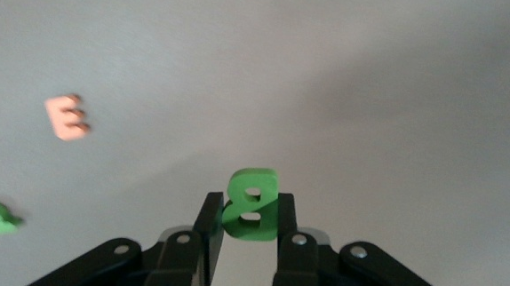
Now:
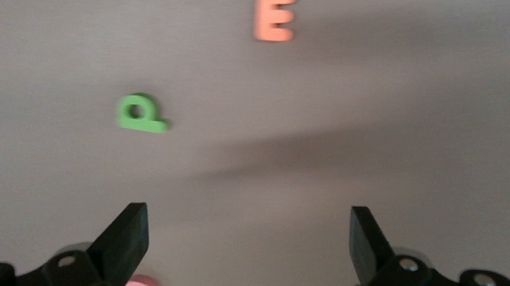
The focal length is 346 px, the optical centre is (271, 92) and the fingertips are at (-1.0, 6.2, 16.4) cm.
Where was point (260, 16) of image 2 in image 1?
[53, 122]
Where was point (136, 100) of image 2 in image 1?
out of view
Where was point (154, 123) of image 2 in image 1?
[6, 223]
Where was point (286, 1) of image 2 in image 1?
[70, 103]
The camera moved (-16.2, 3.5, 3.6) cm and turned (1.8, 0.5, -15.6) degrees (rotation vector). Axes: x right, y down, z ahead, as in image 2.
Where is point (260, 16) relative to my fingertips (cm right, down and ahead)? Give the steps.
In image 1: (53, 122)
Lens distortion: small
Corrected for the turn = (53, 122) rotated by (-1.8, -0.5, 15.6) degrees = (47, 72)
Shift in x = 47 - 260 = -213 px
Pixels from centre = 47 - 271 = -224 px
Depth = (focal length * move right - pixels from centre * move ahead) / shift = (346 * (-16.2) - (-224) * 3.6) / (-213) = (-5605.2 - (-806.4)) / (-213) = -4798.8 / (-213) = 22.5 cm
Right of the camera = (x - centre x) * depth / focal length = (260 - 271) * 22.5 / 346 = -0.7 cm
Down from the camera = (y - centre y) * depth / focal length = (16 - 92) * 22.5 / 346 = -4.9 cm
Offset = (right, down, depth) - fingertips = (-0.7, -4.9, 22.5) - (-1.0, 6.2, 16.4) = (0.3, -11.1, 6.1) cm
Would closing now pinch that exact spot? no
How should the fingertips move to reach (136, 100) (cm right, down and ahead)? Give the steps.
In image 1: out of view, so can't triangulate
Depth ≈ 23.7 cm
Right of the camera = (x - centre x) * depth / focal length = (136 - 271) * 23.7 / 346 = -9.2 cm
Down from the camera = (y - centre y) * depth / focal length = (100 - 92) * 23.7 / 346 = 0.5 cm
Offset = (right, down, depth) - fingertips = (-9.2, 0.5, 23.7) - (-1.0, 6.2, 16.4) = (-8.2, -5.7, 7.3) cm
Would closing now pinch that exact spot? no
